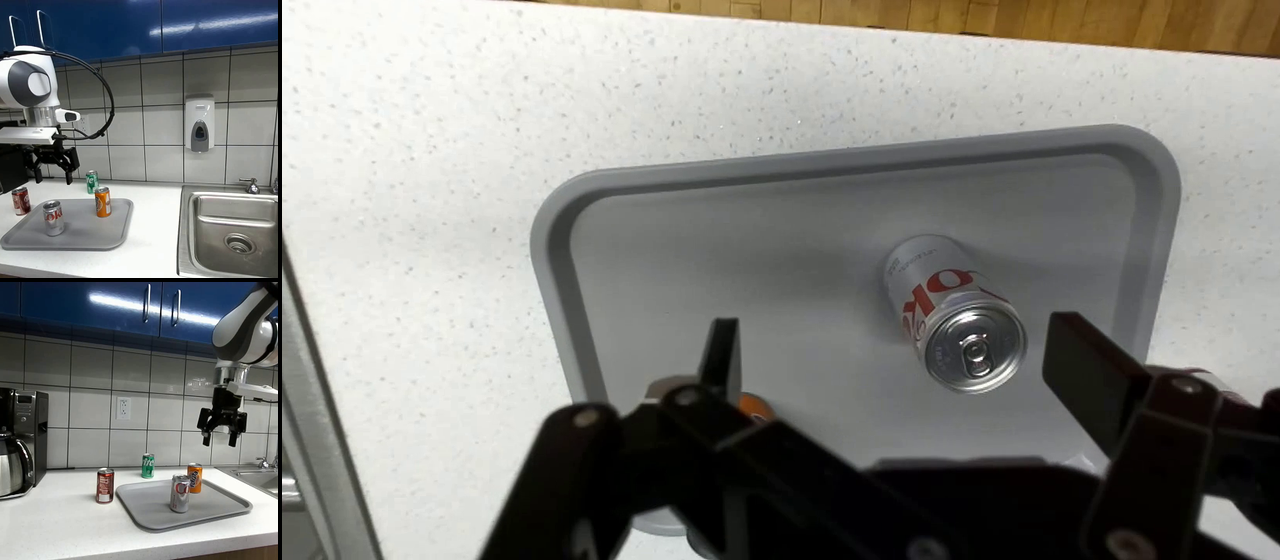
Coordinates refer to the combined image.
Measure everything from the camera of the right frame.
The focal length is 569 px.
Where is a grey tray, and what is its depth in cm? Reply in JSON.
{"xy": [765, 234], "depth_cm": 37.6}
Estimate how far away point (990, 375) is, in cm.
30.0
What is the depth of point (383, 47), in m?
0.321
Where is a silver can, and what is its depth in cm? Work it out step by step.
Pixel: (945, 299)
Opposite edges: (907, 337), (992, 292)
Size in the image = sqrt((992 - 907)^2 + (337 - 292)^2) = 96 px
Real size: about 5.1 cm
Distance = focal length * real size / size in the image = 569 * 5.1 / 96 = 30.2 cm
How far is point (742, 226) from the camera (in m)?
0.373
